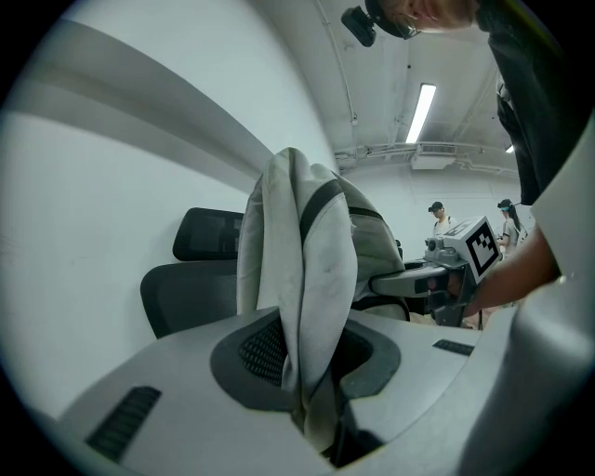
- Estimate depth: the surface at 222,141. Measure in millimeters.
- 447 millimeters
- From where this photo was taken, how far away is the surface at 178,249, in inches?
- 11.9 inches
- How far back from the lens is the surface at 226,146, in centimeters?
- 47.9 centimeters
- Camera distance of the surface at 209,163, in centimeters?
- 43.6 centimeters
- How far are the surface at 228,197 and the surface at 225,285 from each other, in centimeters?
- 34.5 centimeters
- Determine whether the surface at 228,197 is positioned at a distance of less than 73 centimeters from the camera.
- yes
